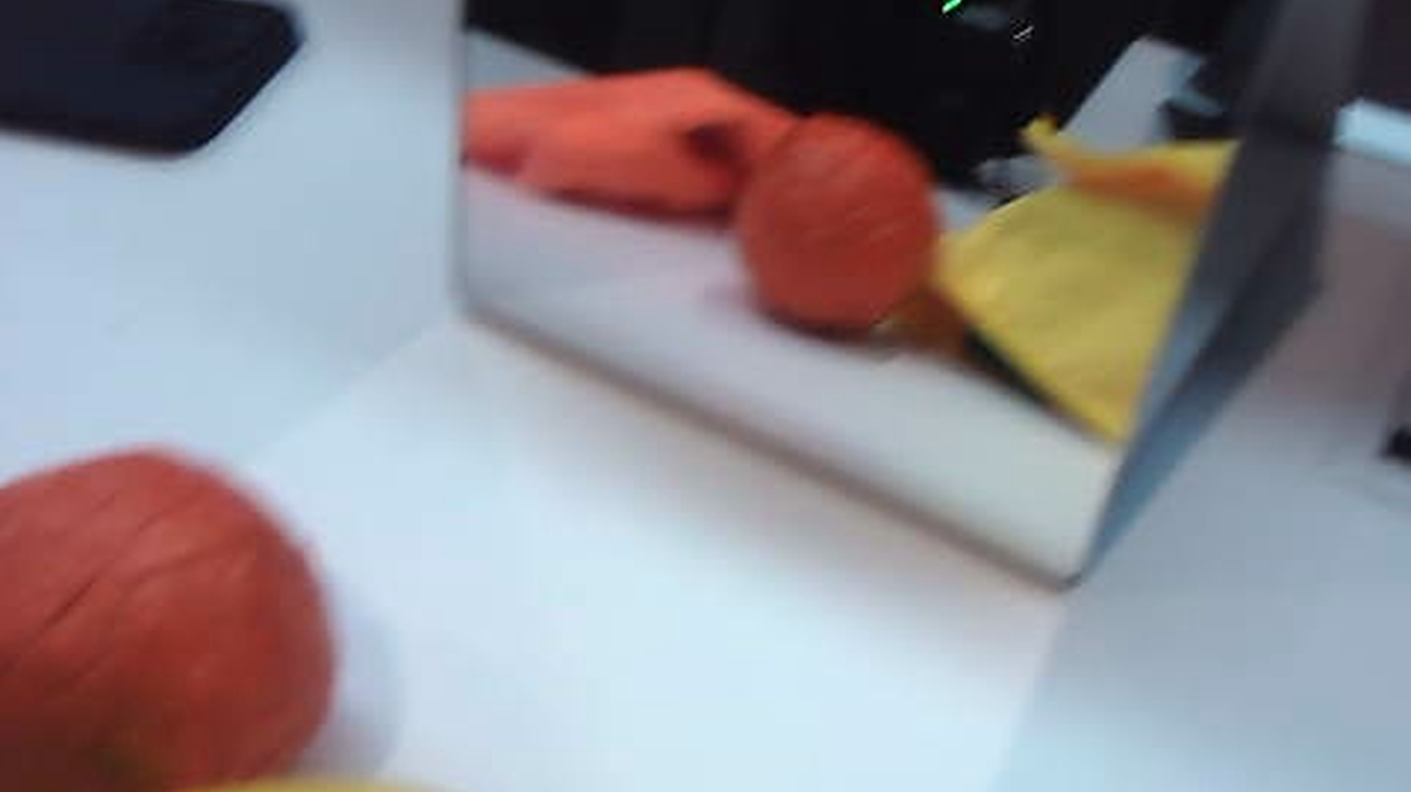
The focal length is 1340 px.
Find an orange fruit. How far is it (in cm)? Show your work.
Pixel: (841, 228)
Opposite edges: (814, 328), (858, 121)
Size in pixels = √((858 - 814)² + (328 - 121)²) = 212 px
Real size ≈ 5.3 cm
Depth = focal length × real size / size in pixels = 1340 × 5.3 / 212 = 33.5 cm
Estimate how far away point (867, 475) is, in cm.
34.1
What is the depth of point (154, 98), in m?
0.424
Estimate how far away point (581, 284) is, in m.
0.359
